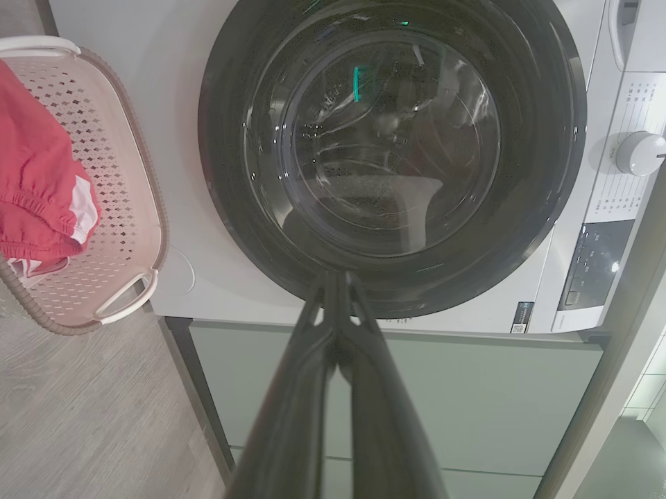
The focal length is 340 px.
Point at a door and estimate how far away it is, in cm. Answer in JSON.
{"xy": [388, 146], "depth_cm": 50.1}
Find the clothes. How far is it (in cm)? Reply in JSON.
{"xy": [7, 166], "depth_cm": 34.8}
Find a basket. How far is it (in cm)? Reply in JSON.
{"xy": [132, 202], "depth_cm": 50.8}
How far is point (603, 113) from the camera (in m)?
0.430
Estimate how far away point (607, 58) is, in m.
0.406
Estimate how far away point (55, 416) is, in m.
0.499
